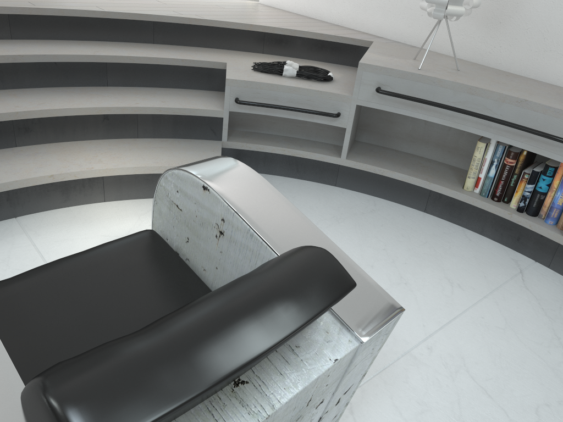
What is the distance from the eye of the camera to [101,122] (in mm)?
2457

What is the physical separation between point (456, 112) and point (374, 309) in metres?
1.59

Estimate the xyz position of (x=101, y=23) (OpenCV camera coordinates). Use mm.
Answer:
(-1060, -1020, 2870)

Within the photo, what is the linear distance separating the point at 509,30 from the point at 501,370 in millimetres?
1806

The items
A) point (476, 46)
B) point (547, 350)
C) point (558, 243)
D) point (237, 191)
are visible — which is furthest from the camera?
point (476, 46)

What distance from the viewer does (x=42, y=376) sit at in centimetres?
60

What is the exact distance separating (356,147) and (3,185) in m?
1.79

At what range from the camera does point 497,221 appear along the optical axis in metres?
2.36

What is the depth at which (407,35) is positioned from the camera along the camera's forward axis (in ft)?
10.0

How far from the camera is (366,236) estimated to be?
230 centimetres

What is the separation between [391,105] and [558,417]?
1510 mm

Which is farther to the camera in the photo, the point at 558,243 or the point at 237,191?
the point at 558,243

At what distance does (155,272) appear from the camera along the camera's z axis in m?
1.22

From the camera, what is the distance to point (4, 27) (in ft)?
8.70

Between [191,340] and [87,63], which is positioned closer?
[191,340]

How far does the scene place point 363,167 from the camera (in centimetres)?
263

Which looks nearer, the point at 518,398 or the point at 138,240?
the point at 138,240

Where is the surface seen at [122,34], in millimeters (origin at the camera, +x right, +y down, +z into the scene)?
(-957, -978, 2939)

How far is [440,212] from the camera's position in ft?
8.30

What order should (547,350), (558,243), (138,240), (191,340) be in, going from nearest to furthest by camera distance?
(191,340), (138,240), (547,350), (558,243)

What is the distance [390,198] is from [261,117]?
858 mm

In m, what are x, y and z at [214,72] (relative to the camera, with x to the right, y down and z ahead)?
(-0.39, -0.72, 2.83)

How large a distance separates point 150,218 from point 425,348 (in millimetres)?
1283
